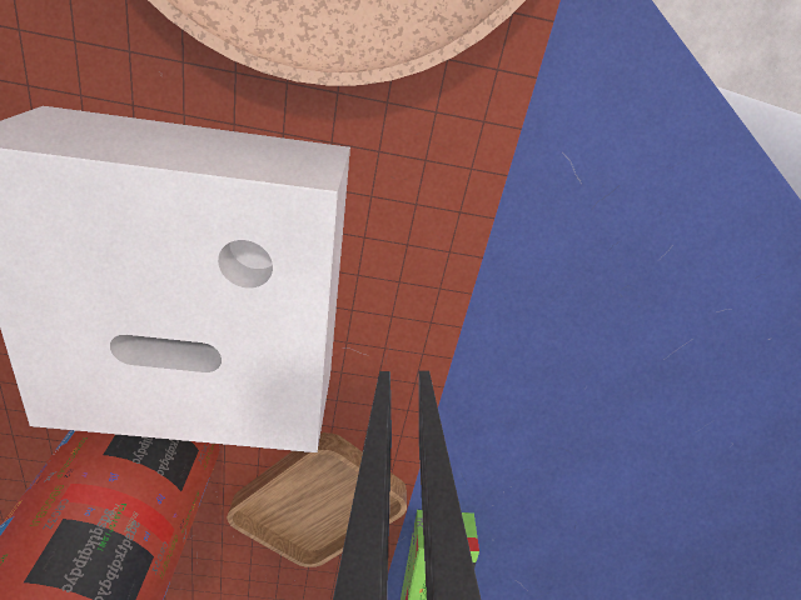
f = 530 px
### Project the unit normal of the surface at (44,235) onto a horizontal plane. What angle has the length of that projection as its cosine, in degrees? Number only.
90

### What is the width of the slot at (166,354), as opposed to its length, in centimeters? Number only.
1.3

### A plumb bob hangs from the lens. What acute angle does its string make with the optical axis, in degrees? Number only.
31

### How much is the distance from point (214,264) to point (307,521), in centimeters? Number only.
19.5

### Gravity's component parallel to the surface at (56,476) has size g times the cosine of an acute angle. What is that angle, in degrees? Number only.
0

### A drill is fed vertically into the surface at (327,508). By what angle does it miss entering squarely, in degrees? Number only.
0

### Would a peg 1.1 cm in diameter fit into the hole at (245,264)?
yes

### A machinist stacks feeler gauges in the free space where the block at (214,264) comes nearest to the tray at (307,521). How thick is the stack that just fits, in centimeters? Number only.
3.8

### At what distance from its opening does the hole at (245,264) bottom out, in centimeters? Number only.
1.3

